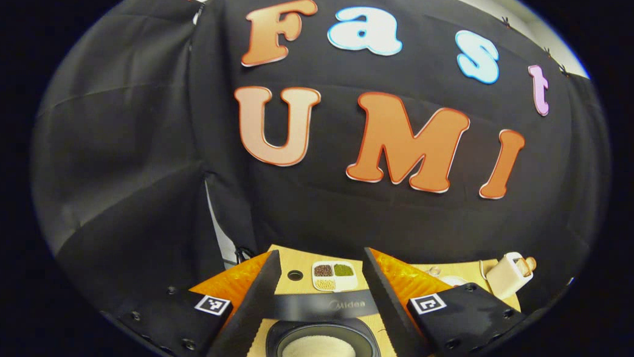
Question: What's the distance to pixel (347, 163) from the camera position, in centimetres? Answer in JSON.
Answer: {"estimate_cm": 59.7}

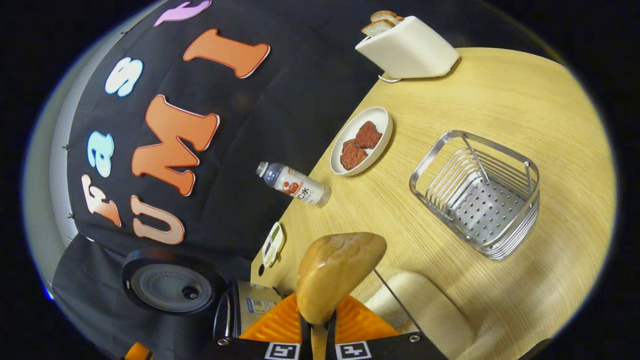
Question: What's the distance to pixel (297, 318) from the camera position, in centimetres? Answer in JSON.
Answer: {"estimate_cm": 8.6}

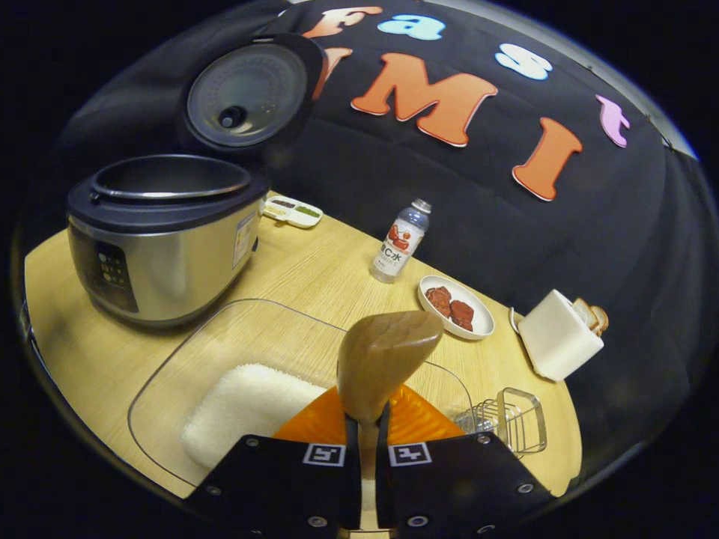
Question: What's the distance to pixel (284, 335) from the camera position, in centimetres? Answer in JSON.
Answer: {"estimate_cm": 26.5}

